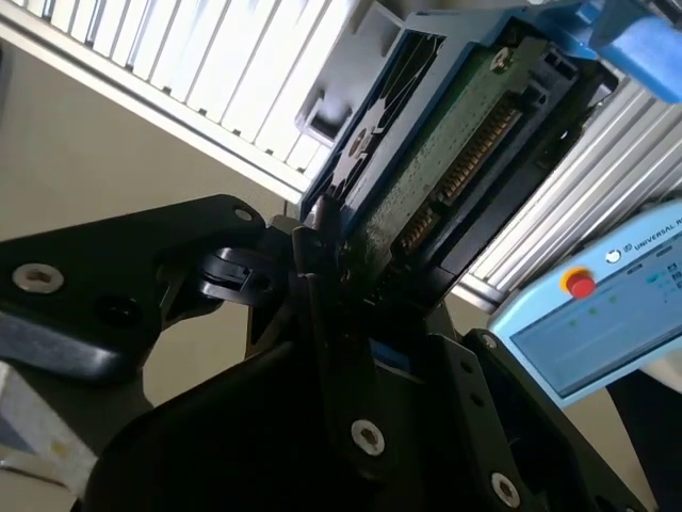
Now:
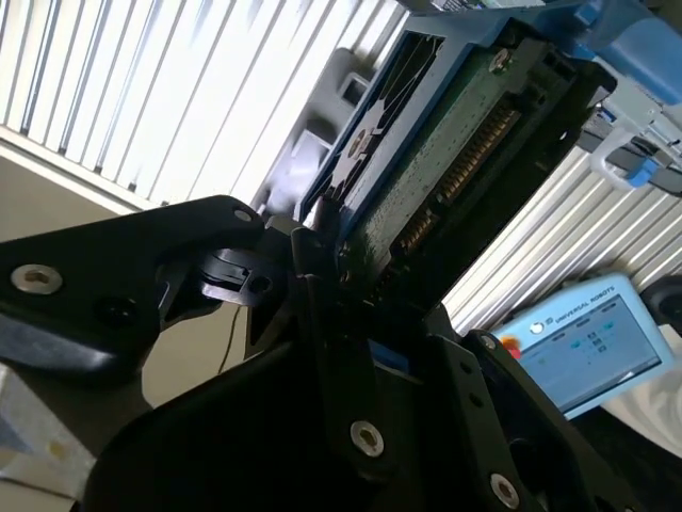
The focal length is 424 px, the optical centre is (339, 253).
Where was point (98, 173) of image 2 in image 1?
[128, 71]
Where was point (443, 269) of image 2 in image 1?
moved
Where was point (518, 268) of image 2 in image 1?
[594, 187]
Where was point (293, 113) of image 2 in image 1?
out of view
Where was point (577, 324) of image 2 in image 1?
[657, 253]
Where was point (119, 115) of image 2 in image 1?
out of view
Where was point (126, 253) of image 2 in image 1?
on the gripper
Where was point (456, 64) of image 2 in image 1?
on the gripper
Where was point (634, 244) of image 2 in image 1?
out of view
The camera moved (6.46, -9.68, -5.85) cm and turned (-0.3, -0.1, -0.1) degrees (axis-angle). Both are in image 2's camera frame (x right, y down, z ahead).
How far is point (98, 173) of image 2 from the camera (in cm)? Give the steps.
Match in image 1: (128, 71)
Lens distortion: small
With the camera's turn undone = (128, 71) rotated by (0.3, 0.1, 0.1) degrees = (129, 68)
Shift in y = 68 - 173 = -105 px
Pixels from centre = 68 - 253 = -185 px
Depth = (focal length * move down - pixels from centre * move ahead) / shift = (424 * (-9.68) - (-185) * (-5.85)) / (-105) = (-4104.32 - 1082.25) / (-105) = -5186.57 / (-105) = 49.4 cm
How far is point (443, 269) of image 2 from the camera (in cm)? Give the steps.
Match in image 1: it moved, so can't triangulate
Depth ~ 10.5 cm
